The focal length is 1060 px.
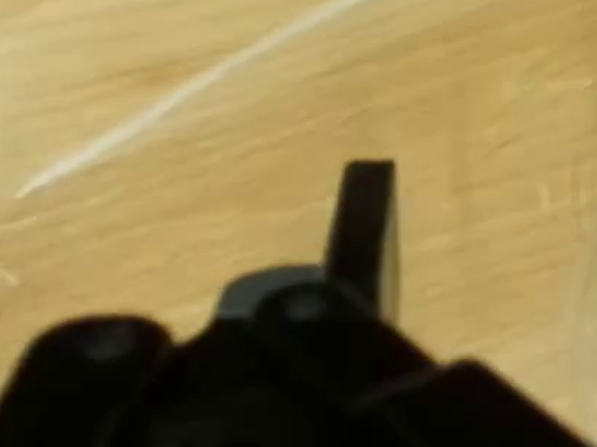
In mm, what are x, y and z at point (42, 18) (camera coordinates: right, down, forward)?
(-64, -53, 287)

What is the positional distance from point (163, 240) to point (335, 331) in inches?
7.52

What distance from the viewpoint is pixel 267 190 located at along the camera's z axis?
29.1cm

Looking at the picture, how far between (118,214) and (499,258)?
0.103 metres

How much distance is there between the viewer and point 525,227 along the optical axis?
0.283m

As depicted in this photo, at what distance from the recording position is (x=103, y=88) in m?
0.289

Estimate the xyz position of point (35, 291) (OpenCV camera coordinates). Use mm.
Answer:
(-70, 18, 309)

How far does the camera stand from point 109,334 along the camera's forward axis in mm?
118

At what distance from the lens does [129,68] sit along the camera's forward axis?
287 millimetres

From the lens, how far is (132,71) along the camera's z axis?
0.942 feet

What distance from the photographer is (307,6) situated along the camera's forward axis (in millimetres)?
275

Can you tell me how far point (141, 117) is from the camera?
0.290 meters

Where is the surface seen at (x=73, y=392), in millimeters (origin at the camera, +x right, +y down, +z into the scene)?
(-21, 16, 110)

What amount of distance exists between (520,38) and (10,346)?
0.538ft

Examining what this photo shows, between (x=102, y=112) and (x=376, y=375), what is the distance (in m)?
0.200

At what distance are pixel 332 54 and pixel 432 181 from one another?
4.3cm

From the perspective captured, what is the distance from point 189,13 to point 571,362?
0.461ft

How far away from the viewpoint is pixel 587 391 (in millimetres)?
294
